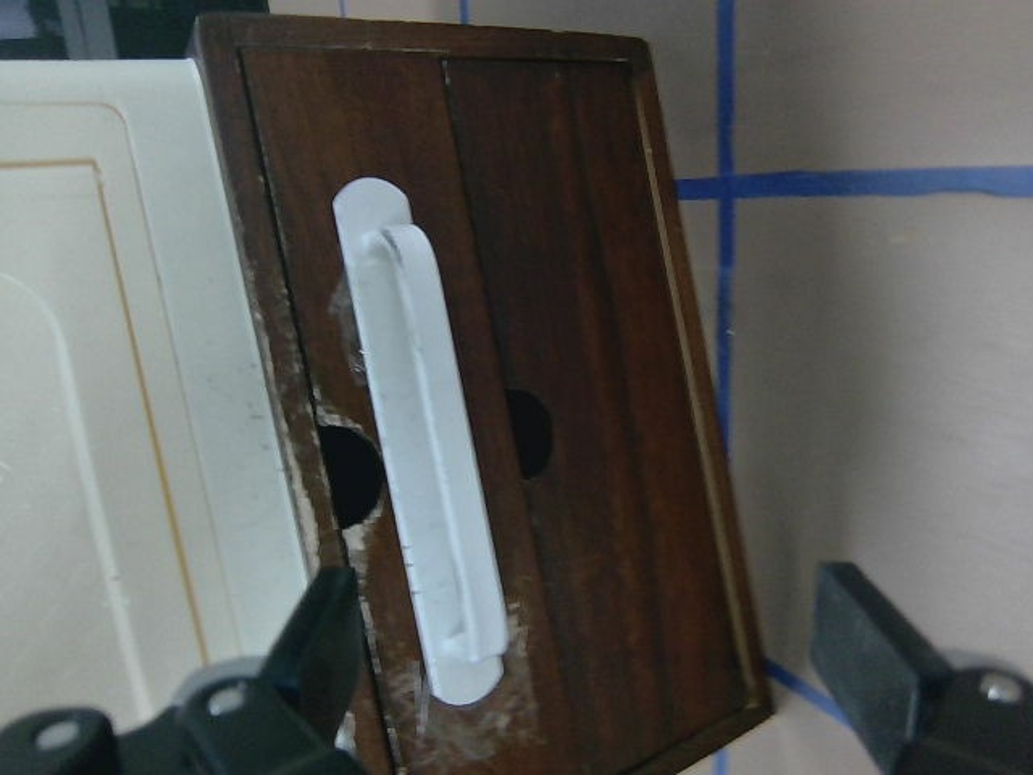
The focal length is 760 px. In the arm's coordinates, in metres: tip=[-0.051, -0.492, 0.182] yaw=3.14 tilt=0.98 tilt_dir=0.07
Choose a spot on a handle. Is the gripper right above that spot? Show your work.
Handle: at (389, 257)
Going straight down, the gripper lands at: (1020, 414)
Error right in the picture ≈ -0.148 m
Error up in the picture ≈ 0.052 m
Picture right, in the arm's axes = (cos(yaw), sin(yaw)) = (cos(3.14), sin(3.14)) = (-1.000, 0.002)
Picture up, in the arm's axes = (-sin(yaw), cos(yaw)) = (-0.002, -1.000)
Move = error right × picture right + error up × picture up = -0.148 × (-1.000, 0.002) + 0.052 × (-0.002, -1.000) = (0.148, -0.052) m
New position = tip + move = (-0.051, -0.492) + (0.148, -0.052) = (0.097, -0.544) m
Distance to move = √(0.148² + (-0.052)²) = 0.157 m
Lined up (within 0.02 m)? 0.157 ≥ 0.02, so no
